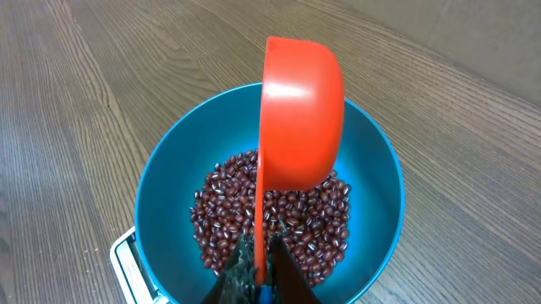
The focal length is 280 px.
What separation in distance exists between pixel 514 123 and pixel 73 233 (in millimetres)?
472

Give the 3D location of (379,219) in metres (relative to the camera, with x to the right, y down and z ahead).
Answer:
(0.071, 0.045, 0.176)

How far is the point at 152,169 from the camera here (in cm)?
19.2

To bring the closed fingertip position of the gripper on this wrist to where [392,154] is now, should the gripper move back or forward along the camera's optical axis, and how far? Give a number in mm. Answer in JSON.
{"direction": "forward", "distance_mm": 70}

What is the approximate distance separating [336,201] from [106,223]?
237 mm

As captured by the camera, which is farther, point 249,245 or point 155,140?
point 155,140

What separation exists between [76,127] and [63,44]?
230 mm

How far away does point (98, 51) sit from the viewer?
0.461 metres

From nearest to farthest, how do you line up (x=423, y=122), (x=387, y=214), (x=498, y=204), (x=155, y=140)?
(x=387, y=214), (x=498, y=204), (x=423, y=122), (x=155, y=140)

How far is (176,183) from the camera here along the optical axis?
0.212 m

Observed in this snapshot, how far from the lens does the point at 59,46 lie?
48.7 centimetres

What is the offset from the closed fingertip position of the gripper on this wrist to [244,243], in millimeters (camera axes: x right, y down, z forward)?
(-7, -7, -11)

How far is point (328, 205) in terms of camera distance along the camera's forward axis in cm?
20.9

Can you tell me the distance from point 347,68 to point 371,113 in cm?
8.0

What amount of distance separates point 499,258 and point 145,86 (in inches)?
17.37

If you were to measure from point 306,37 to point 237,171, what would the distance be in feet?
0.860

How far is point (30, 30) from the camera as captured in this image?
535 mm

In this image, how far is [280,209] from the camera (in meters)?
0.207

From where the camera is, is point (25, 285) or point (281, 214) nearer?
point (281, 214)

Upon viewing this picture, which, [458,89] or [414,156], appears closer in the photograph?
[414,156]

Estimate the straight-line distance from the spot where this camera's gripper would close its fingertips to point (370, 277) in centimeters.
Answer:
7.1

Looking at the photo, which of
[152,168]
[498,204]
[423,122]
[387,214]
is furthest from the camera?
[423,122]

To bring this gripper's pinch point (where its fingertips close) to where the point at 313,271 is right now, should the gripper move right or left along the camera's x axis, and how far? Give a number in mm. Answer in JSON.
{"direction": "right", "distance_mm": 31}

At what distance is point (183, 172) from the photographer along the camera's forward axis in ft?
0.719

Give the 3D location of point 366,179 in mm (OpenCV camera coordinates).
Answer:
(71, 21, 199)

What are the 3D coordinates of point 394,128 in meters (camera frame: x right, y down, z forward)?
(0.138, -0.024, 0.299)

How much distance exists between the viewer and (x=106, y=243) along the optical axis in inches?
10.74
